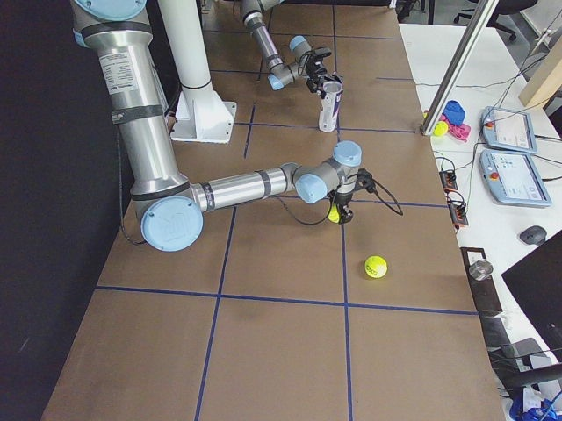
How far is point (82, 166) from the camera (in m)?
1.044
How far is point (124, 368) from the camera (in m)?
0.908
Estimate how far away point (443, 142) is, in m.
1.570
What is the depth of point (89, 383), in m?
0.886
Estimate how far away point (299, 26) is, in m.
1.996
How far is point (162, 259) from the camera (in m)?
1.096
